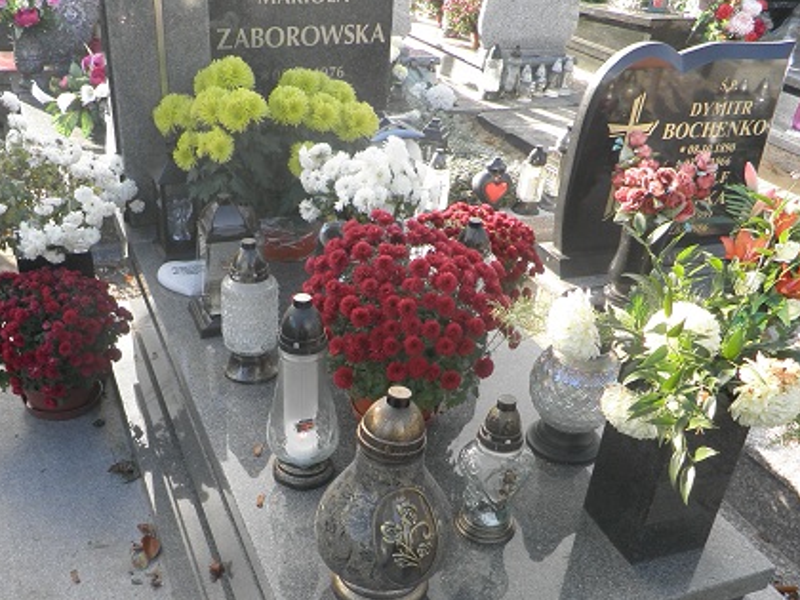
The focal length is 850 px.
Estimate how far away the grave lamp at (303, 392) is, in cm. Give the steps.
Edge pixels: (303, 293), (303, 489)
True size ≈ 33.8 cm
Size in pixels = 489 - 293 = 196 px
Depth = focal length · true size / size in pixels = 850 · 33.8 / 196 = 146.6 cm
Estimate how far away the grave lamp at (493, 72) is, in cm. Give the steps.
Edge pixels: (495, 45), (489, 99)
True size ≈ 29.7 cm
Size in pixels = √((495 - 489)² + (99 - 45)²) = 54 px
Depth = focal length · true size / size in pixels = 850 · 29.7 / 54 = 467.5 cm
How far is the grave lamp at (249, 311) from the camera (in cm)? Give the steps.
Edge pixels: (250, 237), (249, 384)
True size ≈ 30.4 cm
Size in pixels = √((250 - 249)² + (384 - 237)²) = 147 px
Depth = focal length · true size / size in pixels = 850 · 30.4 / 147 = 175.8 cm
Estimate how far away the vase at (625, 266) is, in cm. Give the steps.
Edge pixels: (629, 232), (607, 304)
True size ≈ 23.2 cm
Size in pixels = √((629 - 607)² + (304 - 232)²) = 75 px
Depth = focal length · true size / size in pixels = 850 · 23.2 / 75 = 262.9 cm
